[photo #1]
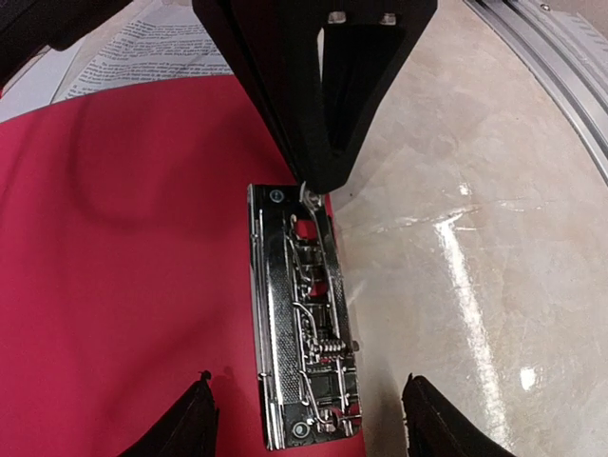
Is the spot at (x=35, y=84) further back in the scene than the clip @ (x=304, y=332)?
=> Yes
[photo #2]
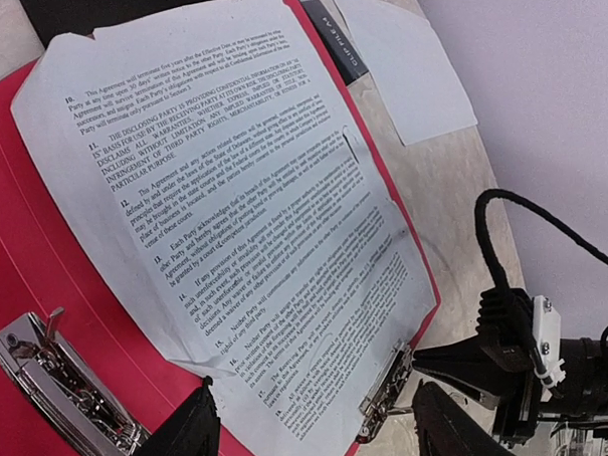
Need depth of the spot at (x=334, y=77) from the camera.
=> 26.1 cm
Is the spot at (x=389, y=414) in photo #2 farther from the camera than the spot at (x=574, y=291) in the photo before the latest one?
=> Yes
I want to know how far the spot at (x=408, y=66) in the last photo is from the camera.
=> 41.5 cm
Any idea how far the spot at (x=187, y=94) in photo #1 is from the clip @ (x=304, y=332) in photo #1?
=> 13.3 cm
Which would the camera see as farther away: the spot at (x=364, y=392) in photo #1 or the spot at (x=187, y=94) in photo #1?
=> The spot at (x=187, y=94) in photo #1
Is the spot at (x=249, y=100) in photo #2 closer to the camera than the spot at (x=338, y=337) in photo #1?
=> No
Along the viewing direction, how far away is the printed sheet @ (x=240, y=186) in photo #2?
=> 19.3 cm
